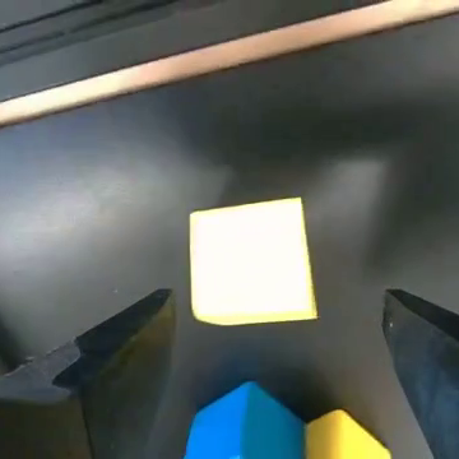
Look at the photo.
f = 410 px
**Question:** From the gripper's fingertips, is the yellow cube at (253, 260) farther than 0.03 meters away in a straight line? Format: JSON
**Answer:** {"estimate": false}

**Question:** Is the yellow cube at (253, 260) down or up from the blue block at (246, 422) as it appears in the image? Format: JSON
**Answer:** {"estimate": "up"}

